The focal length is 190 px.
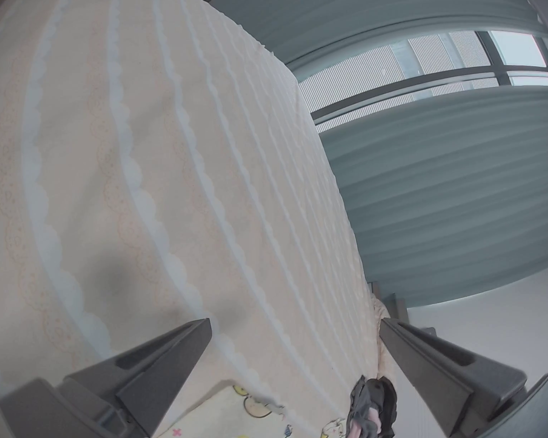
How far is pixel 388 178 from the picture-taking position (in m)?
1.097

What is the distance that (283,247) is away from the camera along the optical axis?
0.296 meters

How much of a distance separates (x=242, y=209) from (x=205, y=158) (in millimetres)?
77

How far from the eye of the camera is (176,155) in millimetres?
172

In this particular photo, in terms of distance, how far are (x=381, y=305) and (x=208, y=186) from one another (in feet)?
4.482

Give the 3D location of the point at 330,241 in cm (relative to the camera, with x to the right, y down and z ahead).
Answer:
(17.3, 6.7, 54.9)

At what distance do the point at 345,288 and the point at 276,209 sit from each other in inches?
16.83

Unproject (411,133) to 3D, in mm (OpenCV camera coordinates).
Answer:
(870, -573, 945)

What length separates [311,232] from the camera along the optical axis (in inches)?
16.64

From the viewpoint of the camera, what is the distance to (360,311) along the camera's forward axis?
2.200 feet

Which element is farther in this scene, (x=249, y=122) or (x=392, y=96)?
(x=392, y=96)

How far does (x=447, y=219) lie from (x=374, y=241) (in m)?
0.586

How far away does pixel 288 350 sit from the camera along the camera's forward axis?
22.5cm

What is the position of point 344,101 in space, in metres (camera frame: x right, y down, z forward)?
(0.472, -0.831, 1.120)

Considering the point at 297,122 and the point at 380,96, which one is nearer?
the point at 297,122

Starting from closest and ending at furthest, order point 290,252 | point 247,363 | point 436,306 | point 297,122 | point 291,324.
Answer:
1. point 247,363
2. point 291,324
3. point 290,252
4. point 297,122
5. point 436,306

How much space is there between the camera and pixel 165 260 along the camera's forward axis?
13.6cm

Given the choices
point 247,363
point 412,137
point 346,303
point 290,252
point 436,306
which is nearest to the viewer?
point 247,363

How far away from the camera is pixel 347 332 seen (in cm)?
47.4

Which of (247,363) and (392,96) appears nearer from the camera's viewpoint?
(247,363)

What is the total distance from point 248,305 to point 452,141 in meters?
1.475

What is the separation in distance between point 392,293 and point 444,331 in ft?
1.885

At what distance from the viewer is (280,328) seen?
0.228 meters
